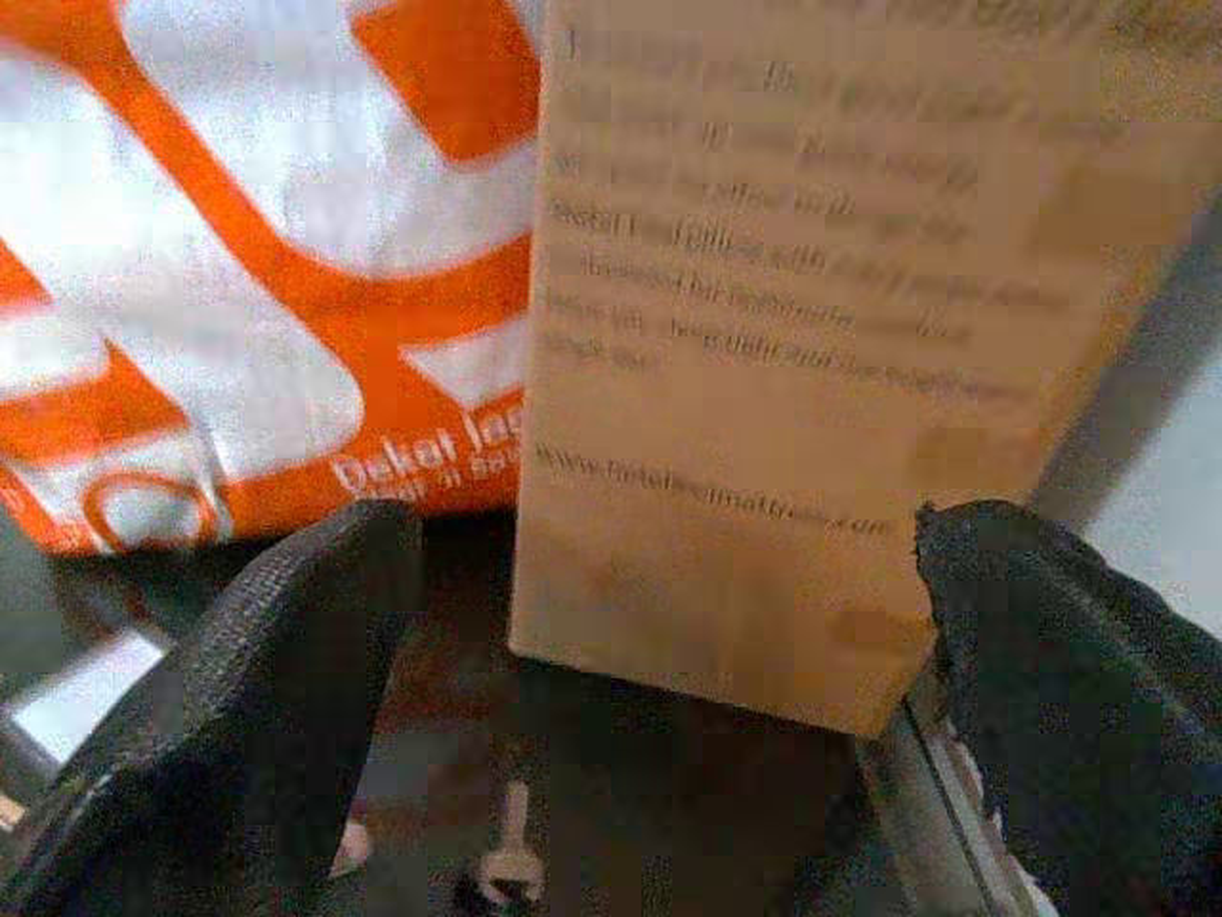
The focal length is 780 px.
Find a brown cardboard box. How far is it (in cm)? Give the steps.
Pixel: (854, 243)
Opposite edges: (533, 338), (1101, 371)
Size in pixels = √((1101 − 533)² + (371 − 338)²) = 569 px
Actual size ≈ 15.2 cm
Distance from the camera = focal length × actual size ÷ size in pixels = 780 × 15.2 ÷ 569 = 20.8 cm
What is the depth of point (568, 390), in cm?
23.7
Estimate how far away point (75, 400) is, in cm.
29.4
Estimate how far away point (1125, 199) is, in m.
0.174
